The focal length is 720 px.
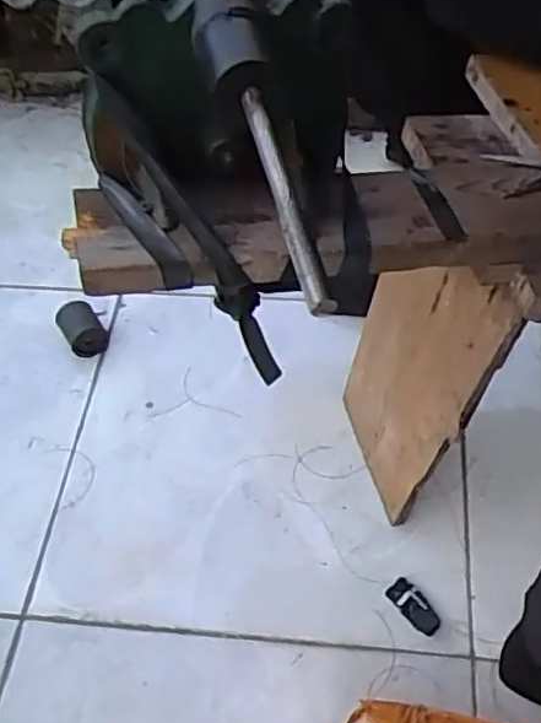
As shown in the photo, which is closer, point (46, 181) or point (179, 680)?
point (179, 680)

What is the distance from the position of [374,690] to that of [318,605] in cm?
8.7

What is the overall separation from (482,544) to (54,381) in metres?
0.48

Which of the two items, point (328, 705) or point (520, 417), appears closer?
point (328, 705)

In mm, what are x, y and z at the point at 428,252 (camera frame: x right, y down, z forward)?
(89, -61, 407)

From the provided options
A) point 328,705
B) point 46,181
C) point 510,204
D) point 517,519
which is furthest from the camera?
point 46,181

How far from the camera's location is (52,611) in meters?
0.64

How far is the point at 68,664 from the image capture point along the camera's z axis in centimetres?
60.9

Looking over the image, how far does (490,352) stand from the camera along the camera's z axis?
1.537 feet

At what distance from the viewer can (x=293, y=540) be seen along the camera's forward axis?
670 millimetres

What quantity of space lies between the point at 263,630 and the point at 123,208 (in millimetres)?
399

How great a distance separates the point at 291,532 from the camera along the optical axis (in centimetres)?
67.5

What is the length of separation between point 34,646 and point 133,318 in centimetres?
39.0

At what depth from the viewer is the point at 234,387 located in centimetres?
79.1

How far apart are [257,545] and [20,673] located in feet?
0.77

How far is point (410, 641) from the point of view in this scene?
603 millimetres

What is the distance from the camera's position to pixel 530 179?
1.470 feet

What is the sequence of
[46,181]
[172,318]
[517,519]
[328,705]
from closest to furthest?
[328,705], [517,519], [172,318], [46,181]

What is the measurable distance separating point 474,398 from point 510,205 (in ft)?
0.45

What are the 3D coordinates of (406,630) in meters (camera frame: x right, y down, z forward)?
(0.119, 0.235, 0.609)

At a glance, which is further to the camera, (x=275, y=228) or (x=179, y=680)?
(x=179, y=680)

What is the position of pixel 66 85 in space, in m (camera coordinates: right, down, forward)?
(-0.310, -0.419, 1.129)

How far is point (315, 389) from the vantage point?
78.9 centimetres
